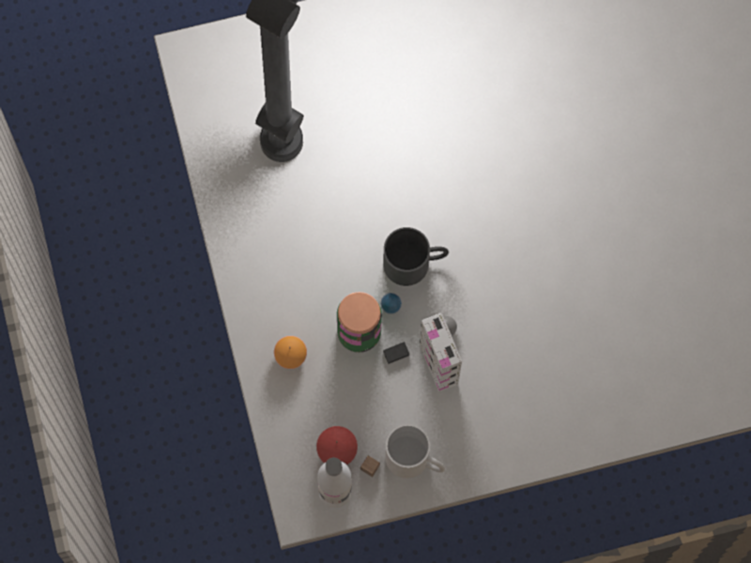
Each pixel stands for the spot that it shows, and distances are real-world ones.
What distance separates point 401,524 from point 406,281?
0.784 meters

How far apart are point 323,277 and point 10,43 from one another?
1.247 meters

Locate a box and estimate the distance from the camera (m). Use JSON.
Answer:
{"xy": [440, 352], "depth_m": 4.156}

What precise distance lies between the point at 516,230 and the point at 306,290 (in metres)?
0.416

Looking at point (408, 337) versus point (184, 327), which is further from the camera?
point (184, 327)

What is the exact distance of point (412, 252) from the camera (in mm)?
4385

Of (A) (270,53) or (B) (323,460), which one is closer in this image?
(A) (270,53)

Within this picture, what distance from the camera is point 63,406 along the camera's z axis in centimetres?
437.9

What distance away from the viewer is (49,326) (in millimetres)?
4541

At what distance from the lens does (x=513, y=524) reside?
16.188 ft

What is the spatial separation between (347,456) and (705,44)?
1084 millimetres

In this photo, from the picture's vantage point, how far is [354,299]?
13.833ft

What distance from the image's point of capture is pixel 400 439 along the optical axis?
428.3 cm

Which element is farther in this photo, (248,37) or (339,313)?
(248,37)

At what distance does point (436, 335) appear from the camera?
4165 millimetres

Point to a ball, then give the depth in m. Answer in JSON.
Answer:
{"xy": [390, 303], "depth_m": 4.320}

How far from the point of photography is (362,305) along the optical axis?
4.213 metres

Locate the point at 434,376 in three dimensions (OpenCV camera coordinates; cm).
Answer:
(10.9, 17.7, 429.7)

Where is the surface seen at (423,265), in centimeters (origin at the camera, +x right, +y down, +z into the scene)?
(8.9, -3.0, 428.4)
